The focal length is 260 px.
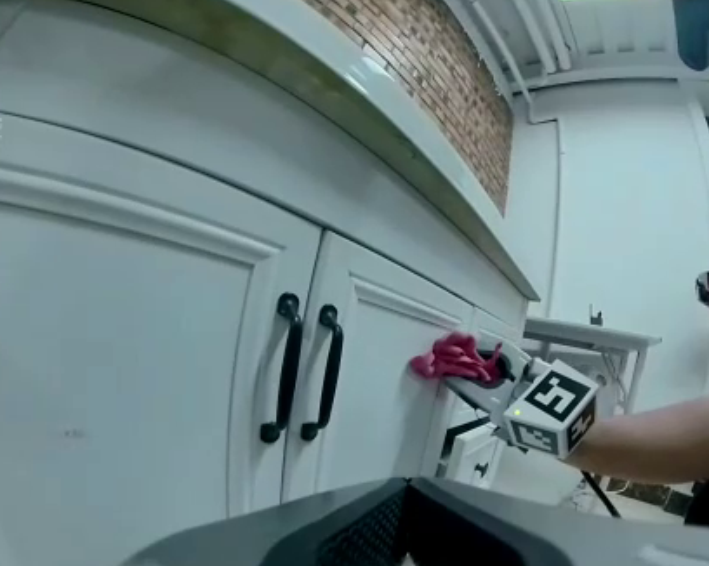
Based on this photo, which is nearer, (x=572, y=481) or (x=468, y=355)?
(x=468, y=355)

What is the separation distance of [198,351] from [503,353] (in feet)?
1.099

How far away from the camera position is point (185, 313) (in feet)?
0.544

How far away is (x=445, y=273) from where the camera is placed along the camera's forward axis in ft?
1.160

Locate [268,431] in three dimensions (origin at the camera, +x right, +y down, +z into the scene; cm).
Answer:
(-7.3, 11.6, 18.8)

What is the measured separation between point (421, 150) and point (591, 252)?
5.196 feet

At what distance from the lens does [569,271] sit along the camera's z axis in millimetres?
1237

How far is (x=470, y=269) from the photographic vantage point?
15.72 inches

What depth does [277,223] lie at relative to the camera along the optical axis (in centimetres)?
20.6

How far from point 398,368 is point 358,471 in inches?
5.25

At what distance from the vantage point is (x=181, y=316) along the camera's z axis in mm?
164

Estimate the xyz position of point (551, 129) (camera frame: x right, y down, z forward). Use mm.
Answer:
(1355, -1214, 1540)

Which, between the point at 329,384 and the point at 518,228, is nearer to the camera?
the point at 329,384

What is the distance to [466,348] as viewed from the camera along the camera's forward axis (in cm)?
31.4

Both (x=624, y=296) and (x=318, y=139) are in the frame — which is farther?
(x=624, y=296)

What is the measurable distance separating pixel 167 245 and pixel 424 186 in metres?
0.256

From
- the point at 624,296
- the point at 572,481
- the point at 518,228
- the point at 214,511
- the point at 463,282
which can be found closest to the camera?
the point at 214,511

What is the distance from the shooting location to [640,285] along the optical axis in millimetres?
941

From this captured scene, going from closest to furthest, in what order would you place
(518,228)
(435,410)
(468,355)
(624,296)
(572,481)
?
1. (468,355)
2. (435,410)
3. (572,481)
4. (624,296)
5. (518,228)

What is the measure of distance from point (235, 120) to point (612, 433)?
1.556ft

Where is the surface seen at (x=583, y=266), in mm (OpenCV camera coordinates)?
(1285, -162, 1190)

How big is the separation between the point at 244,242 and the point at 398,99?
0.591ft

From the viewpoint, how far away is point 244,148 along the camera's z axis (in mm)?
186
